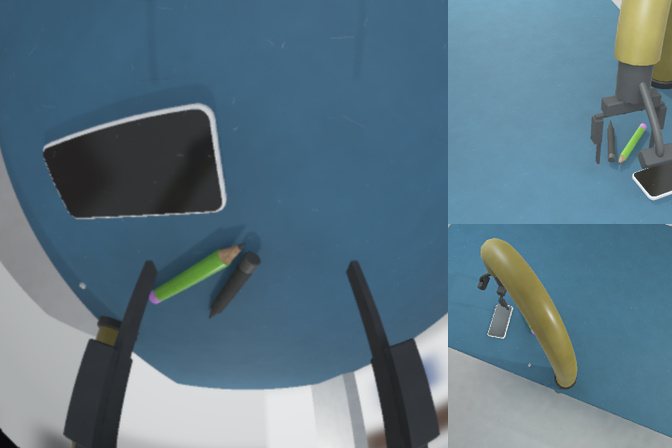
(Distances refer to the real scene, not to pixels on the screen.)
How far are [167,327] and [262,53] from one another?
39.0 centimetres

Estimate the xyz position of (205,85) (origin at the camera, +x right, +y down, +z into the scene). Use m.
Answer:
(-0.013, -0.077, 0.102)

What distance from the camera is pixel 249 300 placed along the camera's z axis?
244 millimetres

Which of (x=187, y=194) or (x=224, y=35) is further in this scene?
(x=187, y=194)

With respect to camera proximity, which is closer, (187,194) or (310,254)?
(187,194)

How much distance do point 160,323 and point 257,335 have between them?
0.162m

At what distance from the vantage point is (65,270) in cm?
26.2

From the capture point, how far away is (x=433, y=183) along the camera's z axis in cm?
12.1

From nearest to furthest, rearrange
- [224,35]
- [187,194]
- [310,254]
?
1. [224,35]
2. [187,194]
3. [310,254]

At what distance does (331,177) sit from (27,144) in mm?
271

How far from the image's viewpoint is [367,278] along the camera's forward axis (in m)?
0.211

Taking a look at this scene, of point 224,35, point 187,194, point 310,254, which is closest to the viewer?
point 224,35

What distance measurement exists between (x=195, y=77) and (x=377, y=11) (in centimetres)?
12.2

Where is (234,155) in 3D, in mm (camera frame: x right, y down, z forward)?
(7, -43, 129)

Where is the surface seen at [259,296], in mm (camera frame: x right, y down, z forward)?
(39, 84, 236)

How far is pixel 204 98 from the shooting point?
0.352 ft

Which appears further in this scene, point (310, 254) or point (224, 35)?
point (310, 254)

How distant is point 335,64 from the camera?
8.3 cm

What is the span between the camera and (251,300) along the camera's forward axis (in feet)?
0.799

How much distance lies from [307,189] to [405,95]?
0.101 meters

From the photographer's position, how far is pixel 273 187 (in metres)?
0.142

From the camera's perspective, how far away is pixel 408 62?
6.8cm

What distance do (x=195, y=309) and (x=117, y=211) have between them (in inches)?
6.79
